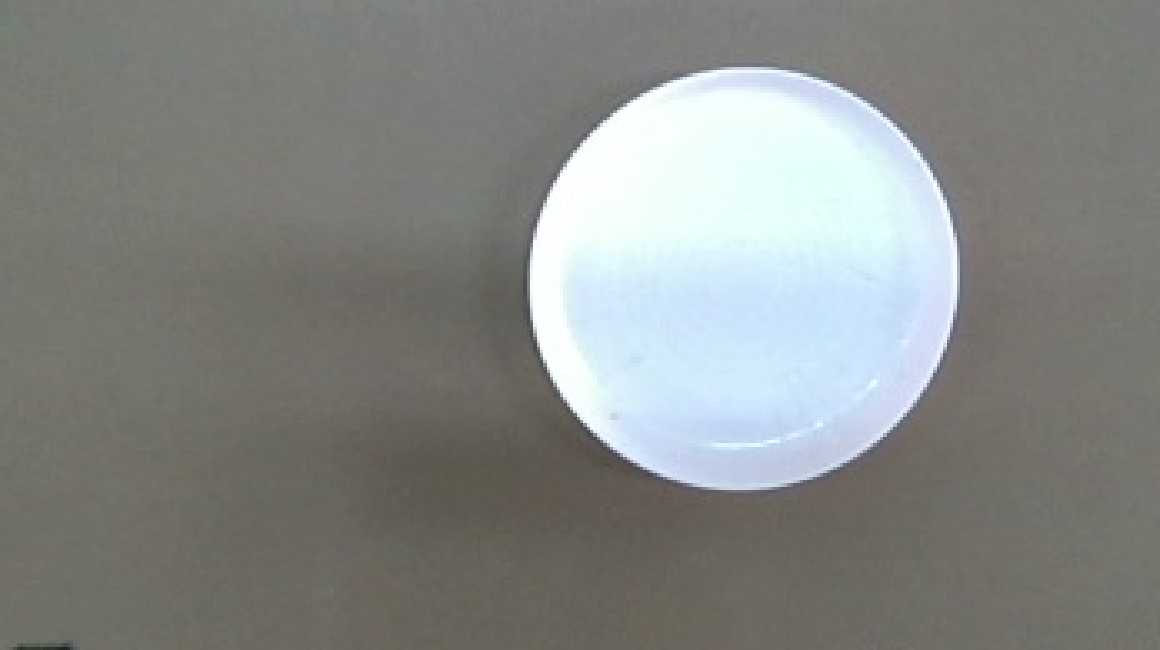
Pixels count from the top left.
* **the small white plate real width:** 183 millimetres
